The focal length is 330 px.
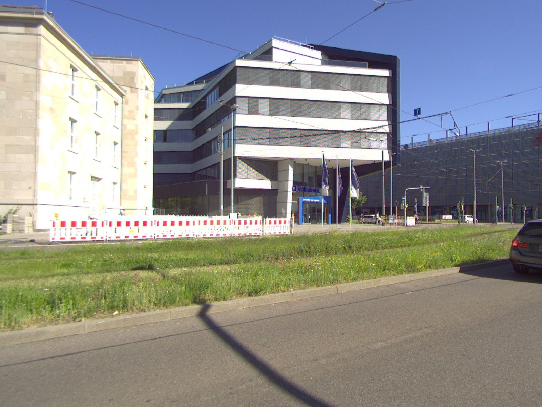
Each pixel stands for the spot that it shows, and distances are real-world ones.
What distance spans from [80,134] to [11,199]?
7062 millimetres

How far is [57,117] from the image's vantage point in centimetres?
2192

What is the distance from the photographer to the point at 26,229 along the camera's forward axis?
19314mm

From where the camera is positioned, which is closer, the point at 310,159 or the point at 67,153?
the point at 67,153

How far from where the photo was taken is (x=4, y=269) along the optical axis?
23.7ft

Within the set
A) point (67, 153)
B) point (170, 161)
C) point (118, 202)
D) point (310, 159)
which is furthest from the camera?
point (170, 161)

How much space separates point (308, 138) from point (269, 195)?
888 centimetres

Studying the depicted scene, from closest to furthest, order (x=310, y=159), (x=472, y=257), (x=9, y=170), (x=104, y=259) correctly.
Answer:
(x=104, y=259), (x=472, y=257), (x=9, y=170), (x=310, y=159)

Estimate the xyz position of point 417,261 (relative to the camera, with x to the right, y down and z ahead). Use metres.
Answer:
(3.52, 1.33, 7.87)

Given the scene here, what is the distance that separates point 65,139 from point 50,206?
463 cm

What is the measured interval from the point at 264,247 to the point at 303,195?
33965 mm

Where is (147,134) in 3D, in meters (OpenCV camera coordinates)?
(-12.96, -7.04, 35.85)

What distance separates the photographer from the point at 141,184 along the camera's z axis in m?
33.8

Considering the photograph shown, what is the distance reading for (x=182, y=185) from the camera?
157 feet

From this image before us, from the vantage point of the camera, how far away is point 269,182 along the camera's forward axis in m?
44.4

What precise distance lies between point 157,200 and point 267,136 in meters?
22.2

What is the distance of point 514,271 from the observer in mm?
7996

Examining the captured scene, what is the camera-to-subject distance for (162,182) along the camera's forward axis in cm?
5223

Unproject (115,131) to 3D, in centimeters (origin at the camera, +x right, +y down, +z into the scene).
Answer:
(-1417, -633, 3104)

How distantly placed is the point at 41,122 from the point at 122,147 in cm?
1176

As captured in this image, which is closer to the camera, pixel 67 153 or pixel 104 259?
pixel 104 259

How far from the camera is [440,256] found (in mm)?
9062

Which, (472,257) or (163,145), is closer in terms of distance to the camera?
(472,257)
